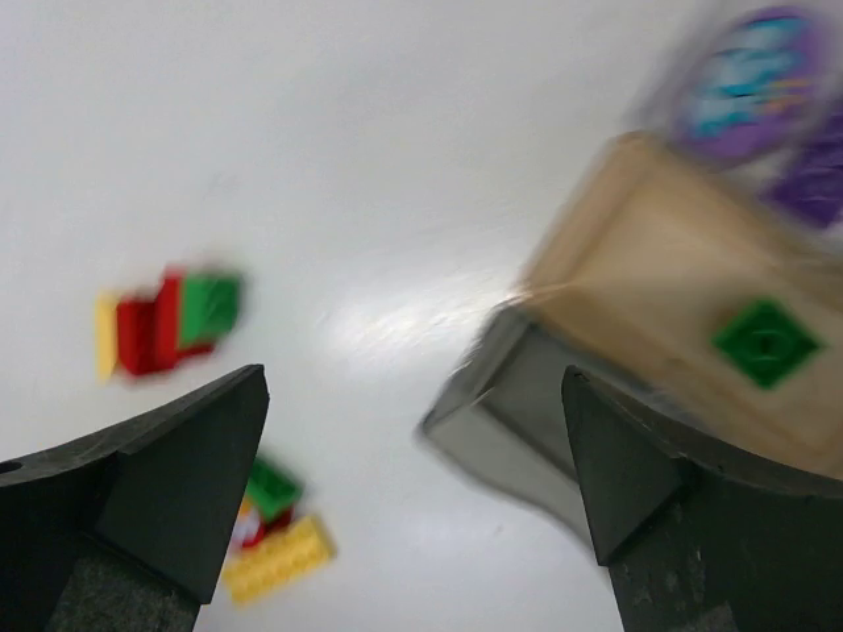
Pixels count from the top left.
Swinging the camera to the right, is the green brick at column 764, row 342 lost from view earlier or later than the middle of the current shot?
later
If I poke the green brick at column 764, row 342 on its left side, will it slide toward the centre of the photo?
no
